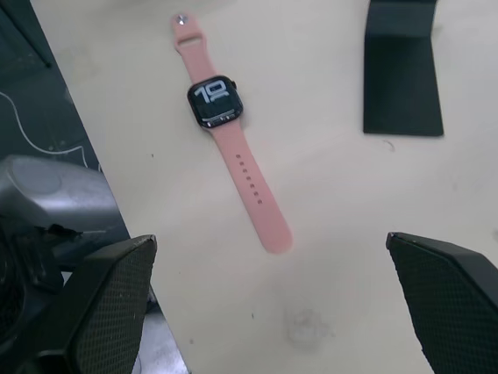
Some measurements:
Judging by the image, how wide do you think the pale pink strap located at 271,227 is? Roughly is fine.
2 centimeters.
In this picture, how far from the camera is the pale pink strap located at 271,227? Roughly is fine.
22 centimeters.
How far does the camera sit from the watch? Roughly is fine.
24 centimeters.
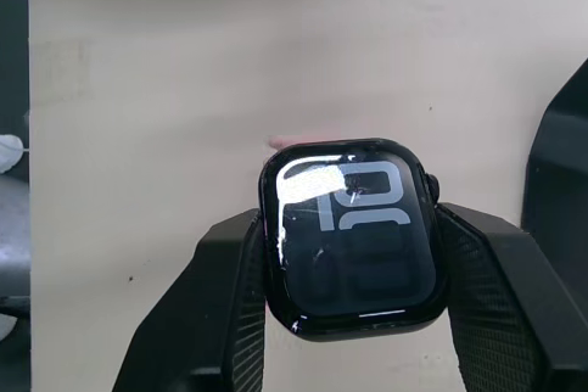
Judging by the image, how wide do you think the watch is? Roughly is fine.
3 centimeters.
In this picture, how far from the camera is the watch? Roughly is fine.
9 centimeters.
